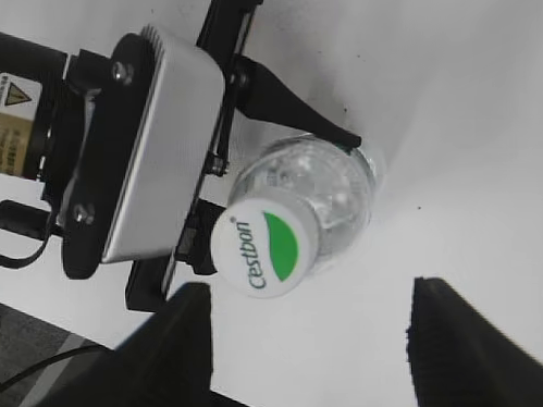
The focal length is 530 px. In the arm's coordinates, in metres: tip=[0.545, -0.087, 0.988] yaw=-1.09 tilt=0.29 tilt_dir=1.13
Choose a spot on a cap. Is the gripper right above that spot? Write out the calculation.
Cap: at (264, 247)
Going straight down, the gripper lands at: (355, 214)
Gap right in the picture ~ -0.020 m
Gap up in the picture ~ 0.007 m, after correcting for the viewing angle (in raw pixels, the point is below the landing spot)
Picture right, in the arm's axes = (cos(yaw), sin(yaw)) = (cos(-1.09), sin(-1.09)) = (0.462, -0.887)
Picture up, in the arm's axes = (-sin(yaw), cos(yaw)) = (0.887, 0.462)
Move = gap right * picture right + gap up * picture up = -0.020 * (0.462, -0.887) + 0.007 * (0.887, 0.462) = (-0.003, 0.021) m
Target = tip + move = (0.545, -0.087) + (-0.003, 0.021) = (0.542, -0.066) m
Distance to move = sqrt((-0.003)**2 + 0.021**2) = 0.021 m
Lined up (within 0.02 m)? 0.021 >= 0.02, so no
